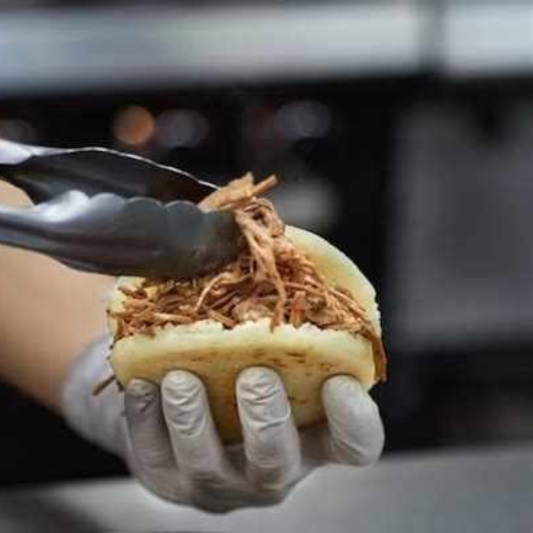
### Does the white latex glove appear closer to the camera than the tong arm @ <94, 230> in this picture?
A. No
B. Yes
A

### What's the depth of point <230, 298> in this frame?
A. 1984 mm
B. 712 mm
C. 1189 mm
B

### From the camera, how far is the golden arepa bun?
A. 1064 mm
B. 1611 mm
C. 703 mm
C

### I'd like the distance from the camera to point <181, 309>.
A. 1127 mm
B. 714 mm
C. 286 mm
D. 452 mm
B

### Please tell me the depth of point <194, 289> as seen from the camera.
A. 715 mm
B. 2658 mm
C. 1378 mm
A

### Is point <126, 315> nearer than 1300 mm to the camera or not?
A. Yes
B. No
A

